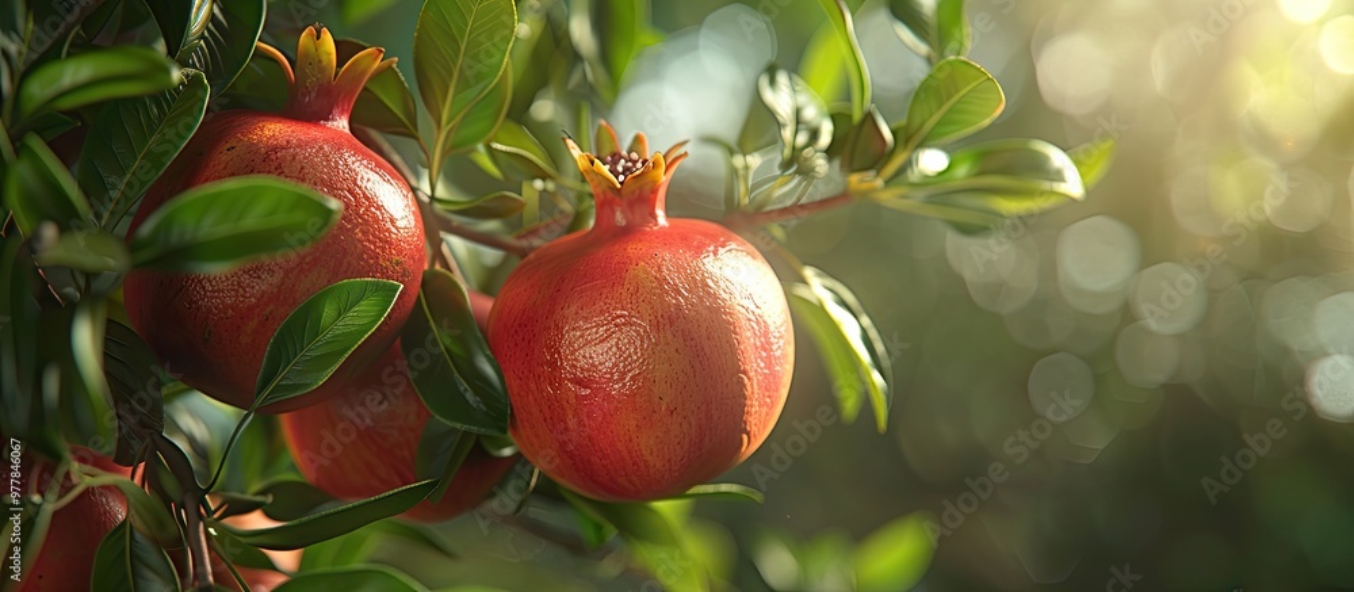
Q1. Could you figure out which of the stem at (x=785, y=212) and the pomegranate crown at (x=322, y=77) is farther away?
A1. The stem

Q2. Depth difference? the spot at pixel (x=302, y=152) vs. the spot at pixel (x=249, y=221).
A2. 6.4 cm

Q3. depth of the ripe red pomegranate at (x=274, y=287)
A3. 39.6 cm

